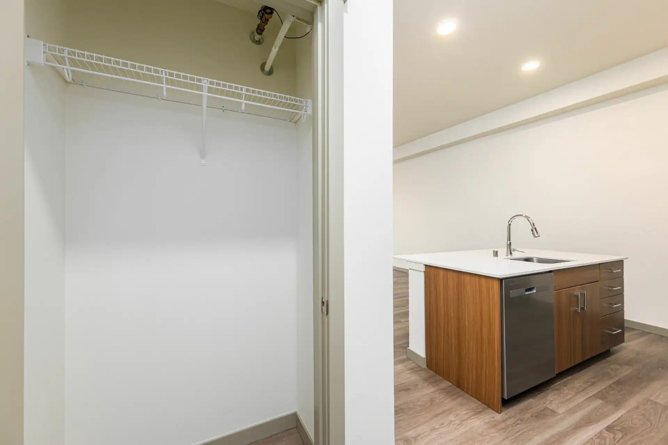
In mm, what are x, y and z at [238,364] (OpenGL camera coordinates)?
(-520, -770, -1530)

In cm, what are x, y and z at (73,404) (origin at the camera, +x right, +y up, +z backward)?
(-112, -78, -121)

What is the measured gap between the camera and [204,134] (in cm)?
137

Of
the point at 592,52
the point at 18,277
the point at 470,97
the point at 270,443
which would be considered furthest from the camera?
the point at 470,97

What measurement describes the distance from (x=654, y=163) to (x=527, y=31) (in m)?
2.01

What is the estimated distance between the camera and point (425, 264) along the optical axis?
229 centimetres

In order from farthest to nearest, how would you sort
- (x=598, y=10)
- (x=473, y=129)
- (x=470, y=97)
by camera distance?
(x=473, y=129) → (x=470, y=97) → (x=598, y=10)

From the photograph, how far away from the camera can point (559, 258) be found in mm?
2504

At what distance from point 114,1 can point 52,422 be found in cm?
178

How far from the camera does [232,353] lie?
1520 mm

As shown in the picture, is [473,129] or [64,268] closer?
[64,268]

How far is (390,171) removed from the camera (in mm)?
1200

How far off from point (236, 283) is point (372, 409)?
0.90 meters

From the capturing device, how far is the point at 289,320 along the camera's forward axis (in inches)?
65.5

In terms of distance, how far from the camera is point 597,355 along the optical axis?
8.18ft

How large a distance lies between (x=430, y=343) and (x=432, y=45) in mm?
2634

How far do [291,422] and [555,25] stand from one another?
3542mm

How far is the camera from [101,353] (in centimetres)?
125

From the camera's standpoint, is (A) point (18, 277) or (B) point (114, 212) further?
(B) point (114, 212)

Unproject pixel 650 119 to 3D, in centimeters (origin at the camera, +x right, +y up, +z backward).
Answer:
(328, 107, -292)

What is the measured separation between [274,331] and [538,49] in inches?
133

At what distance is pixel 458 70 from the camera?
9.92ft

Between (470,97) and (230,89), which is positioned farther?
(470,97)
